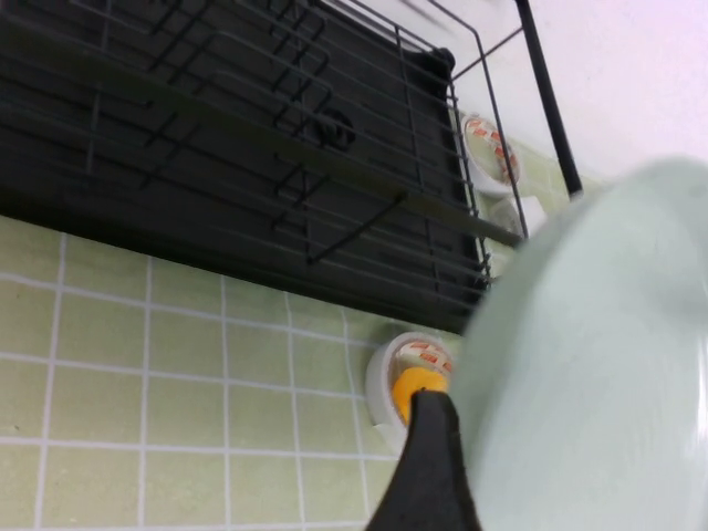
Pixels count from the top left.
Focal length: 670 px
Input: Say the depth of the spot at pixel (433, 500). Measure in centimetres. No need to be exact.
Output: 8 cm
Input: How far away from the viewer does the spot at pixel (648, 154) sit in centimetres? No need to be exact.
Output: 86 cm
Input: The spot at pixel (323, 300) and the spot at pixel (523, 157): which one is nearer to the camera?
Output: the spot at pixel (323, 300)
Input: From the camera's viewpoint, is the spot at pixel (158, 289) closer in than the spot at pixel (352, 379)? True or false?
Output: true
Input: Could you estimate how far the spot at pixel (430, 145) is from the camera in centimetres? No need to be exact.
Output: 68 cm
